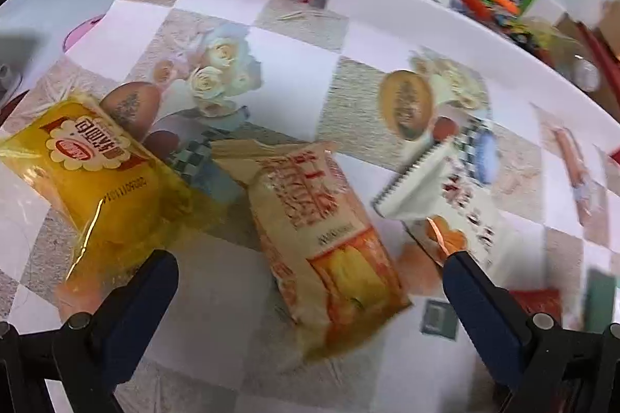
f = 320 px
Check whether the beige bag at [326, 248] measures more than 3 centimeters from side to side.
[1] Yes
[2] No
[1] Yes
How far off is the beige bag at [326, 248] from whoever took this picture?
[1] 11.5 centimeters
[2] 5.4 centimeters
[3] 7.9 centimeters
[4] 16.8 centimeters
[1] 11.5 centimeters
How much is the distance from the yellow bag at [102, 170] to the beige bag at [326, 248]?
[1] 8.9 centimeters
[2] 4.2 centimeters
[1] 8.9 centimeters
